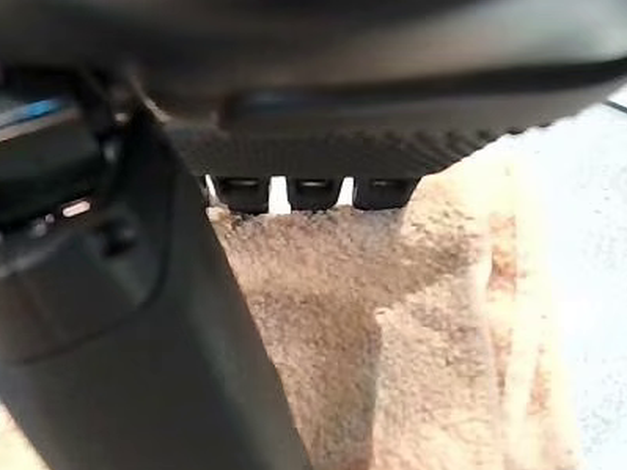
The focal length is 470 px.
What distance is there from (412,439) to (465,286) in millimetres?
38

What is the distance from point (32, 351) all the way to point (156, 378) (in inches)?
0.54

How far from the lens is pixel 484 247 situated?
0.122 meters

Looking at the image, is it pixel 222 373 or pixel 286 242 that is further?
pixel 286 242

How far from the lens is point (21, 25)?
0.045 m

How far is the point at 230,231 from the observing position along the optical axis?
0.439ft

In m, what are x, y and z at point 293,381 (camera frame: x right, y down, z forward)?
(-0.005, 0.034, 0.107)

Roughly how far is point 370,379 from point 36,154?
0.083 m

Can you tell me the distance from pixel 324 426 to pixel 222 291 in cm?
5.7

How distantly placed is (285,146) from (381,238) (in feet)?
0.179

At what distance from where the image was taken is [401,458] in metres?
0.099

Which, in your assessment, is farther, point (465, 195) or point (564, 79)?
point (465, 195)

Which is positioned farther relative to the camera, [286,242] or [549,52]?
[286,242]

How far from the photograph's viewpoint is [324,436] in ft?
0.335

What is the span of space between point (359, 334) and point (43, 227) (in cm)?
7.8

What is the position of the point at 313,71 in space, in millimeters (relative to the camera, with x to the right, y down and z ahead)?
(0, -16, 50)

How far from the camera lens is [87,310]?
0.048m

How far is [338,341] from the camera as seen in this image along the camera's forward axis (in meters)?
0.111

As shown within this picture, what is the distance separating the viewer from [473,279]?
0.384 feet

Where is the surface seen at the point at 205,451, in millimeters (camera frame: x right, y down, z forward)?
(-15, 29, 60)

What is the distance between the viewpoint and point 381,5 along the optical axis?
0.046 metres
